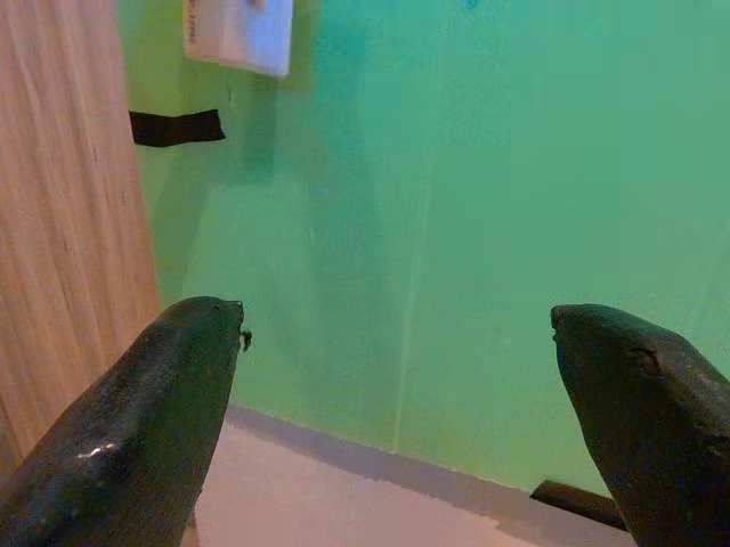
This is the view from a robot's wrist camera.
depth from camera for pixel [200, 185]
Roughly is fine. 26 cm
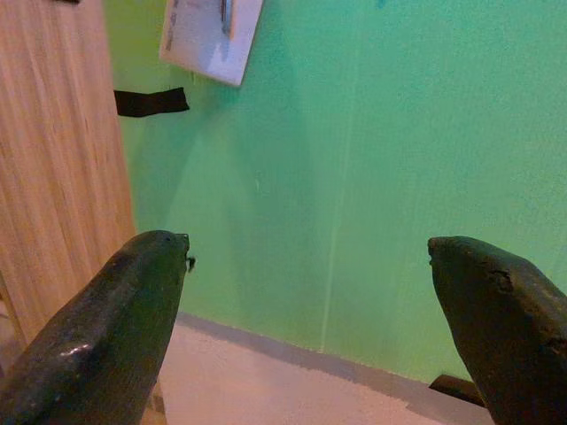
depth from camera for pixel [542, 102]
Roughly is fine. 17 cm
